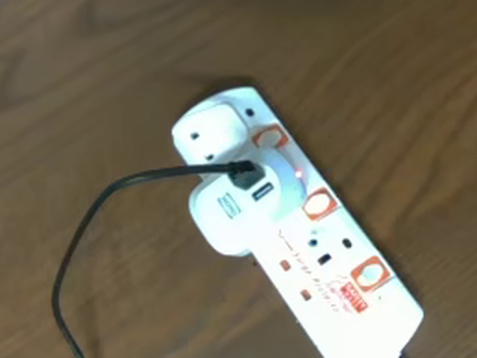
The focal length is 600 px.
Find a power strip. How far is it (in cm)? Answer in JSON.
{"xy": [269, 213], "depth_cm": 36.3}
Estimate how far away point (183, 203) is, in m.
0.436
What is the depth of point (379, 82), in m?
0.424
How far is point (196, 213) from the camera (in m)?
0.374
